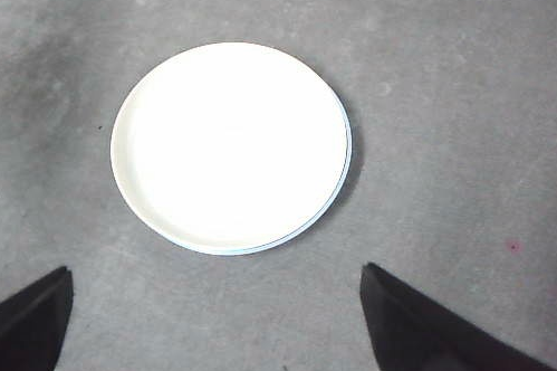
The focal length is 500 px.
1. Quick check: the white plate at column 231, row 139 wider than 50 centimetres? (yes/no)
No
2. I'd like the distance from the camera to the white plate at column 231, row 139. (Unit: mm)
466 millimetres from the camera.
